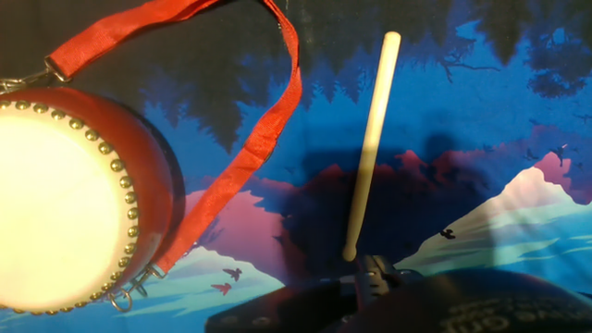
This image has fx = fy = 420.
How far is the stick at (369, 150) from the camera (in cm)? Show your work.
Actual span ≈ 23.1 cm
Opposite edges: (348, 261), (393, 32)
Span in pixels = √((393 − 348)² + (261 − 32)²) = 233 px
Distance = focal length × actual span ÷ span in pixels = 420 × 23.1 ÷ 233 = 41.6 cm
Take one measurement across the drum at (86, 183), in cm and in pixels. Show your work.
Actual span ≈ 16.7 cm
Opposite edges: (86, 94), (86, 302)
Span in pixels = 302 − 94 = 208 px
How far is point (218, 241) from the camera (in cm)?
43.2
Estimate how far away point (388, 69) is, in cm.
39.9
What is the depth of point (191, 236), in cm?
42.9
